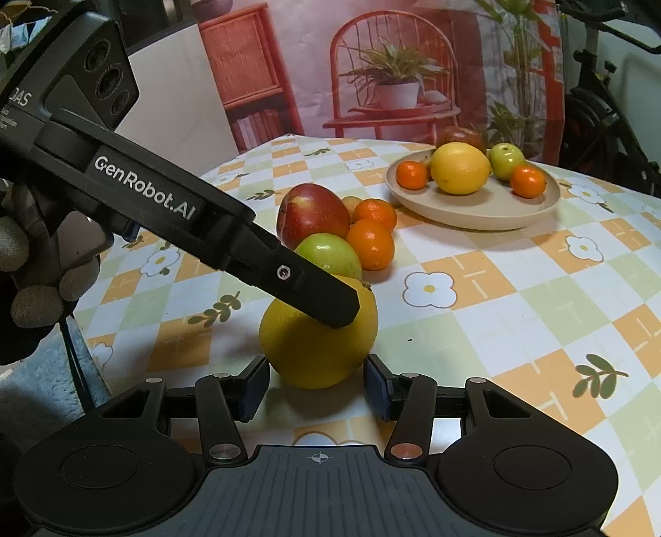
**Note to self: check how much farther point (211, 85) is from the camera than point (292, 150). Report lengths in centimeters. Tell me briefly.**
43.1 cm.

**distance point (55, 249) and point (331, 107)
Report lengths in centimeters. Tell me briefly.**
The distance is about 91.0 cm.

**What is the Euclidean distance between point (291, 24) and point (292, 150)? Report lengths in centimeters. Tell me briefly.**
Just about 48.9 cm.

